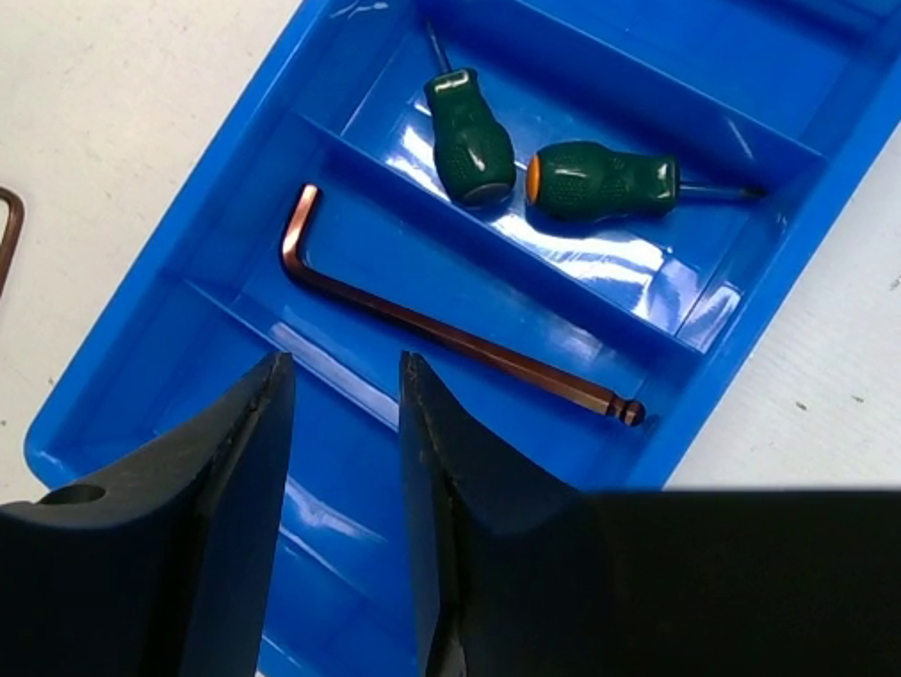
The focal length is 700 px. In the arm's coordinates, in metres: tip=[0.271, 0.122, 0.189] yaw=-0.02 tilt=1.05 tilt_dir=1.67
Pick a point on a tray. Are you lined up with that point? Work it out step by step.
Tray: pixel (727, 11)
Where the gripper would land if it went straight down: (436, 382)
Offset right in the picture ≈ 0.133 m
Offset up in the picture ≈ 0.165 m
Picture right, in the arm's axes = (cos(yaw), sin(yaw)) = (cos(-0.02), sin(-0.02)) = (1.000, -0.020)
Picture up, in the arm's axes = (-sin(yaw), cos(yaw)) = (0.020, 1.000)
Move = offset right × picture right + offset up × picture up = 0.133 × (1.000, -0.020) + 0.165 × (0.020, 1.000) = (0.136, 0.162) m
New position = tip + move = (0.271, 0.122) + (0.136, 0.162) = (0.407, 0.284) m
Distance to move = √(0.136² + 0.162²) = 0.212 m
Lined up (within 0.02 m)? 0.212 ≥ 0.02, so no
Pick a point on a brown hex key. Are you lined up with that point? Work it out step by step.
Brown hex key: pixel (584, 394)
Where the gripper would land if it went straight down: (436, 382)
Offset right in the picture ≈ 0.062 m
Offset up in the picture ≈ -0.005 m
Picture right, in the arm's axes = (cos(yaw), sin(yaw)) = (cos(-0.02), sin(-0.02)) = (1.000, -0.020)
Picture up, in the arm's axes = (-sin(yaw), cos(yaw)) = (0.020, 1.000)
Move = offset right × picture right + offset up × picture up = 0.062 × (1.000, -0.020) + (-0.005) × (0.020, 1.000) = (0.062, -0.006) m
New position = tip + move = (0.271, 0.122) + (0.062, -0.006) = (0.333, 0.116) m
Distance to move = √(0.062² + (-0.006)²) = 0.062 m
Lined up (within 0.02 m)? 0.062 ≥ 0.02, so no
